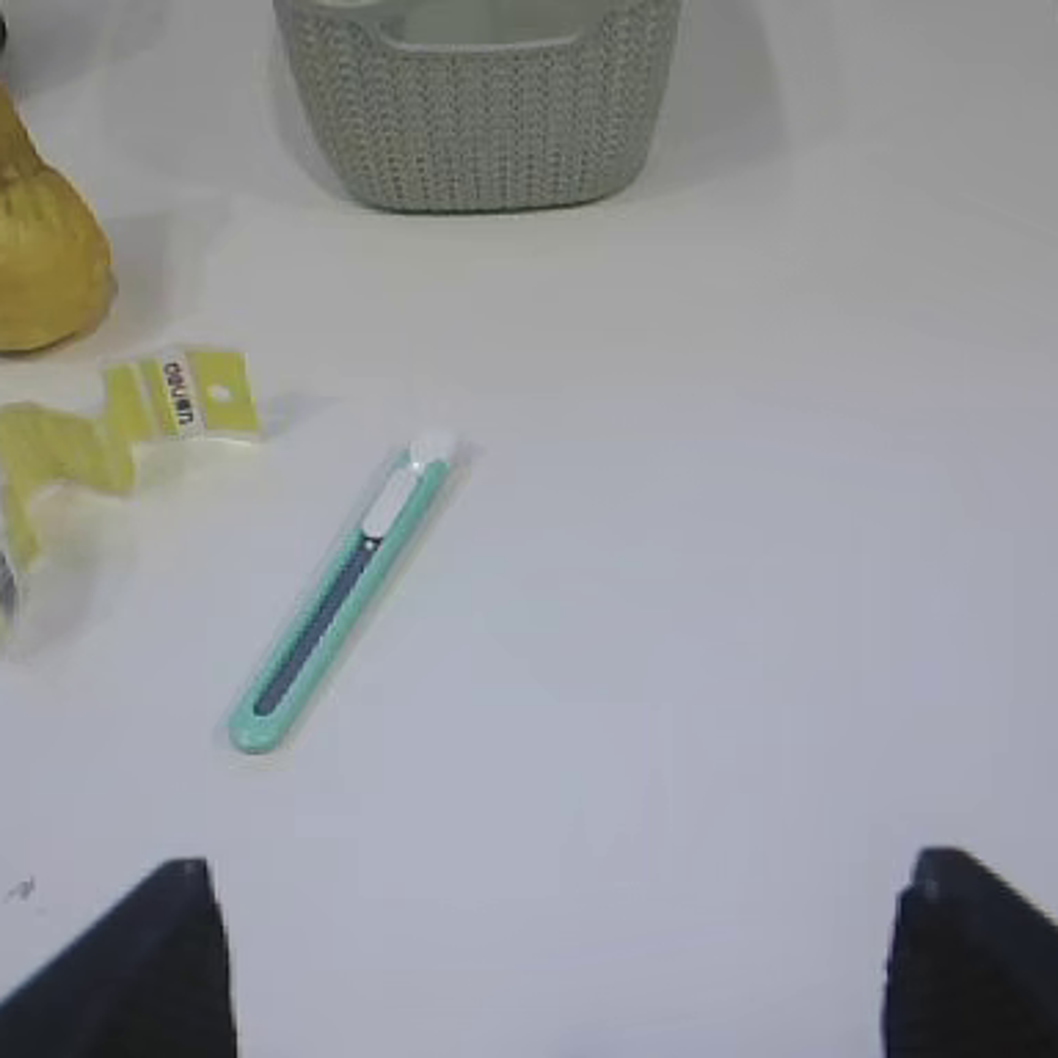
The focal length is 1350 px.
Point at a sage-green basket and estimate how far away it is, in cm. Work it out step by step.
Position in the image: (444, 103)
Edge pixels: (304, 106), (659, 106)
Size in the image = 659 - 304 = 355 px
Real size ~ 13.0 cm
Depth = focal length * real size / size in the image = 1350 * 13.0 / 355 = 49.4 cm
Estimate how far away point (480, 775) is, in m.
0.376
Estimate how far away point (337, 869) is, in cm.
35.8
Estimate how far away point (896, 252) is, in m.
0.513
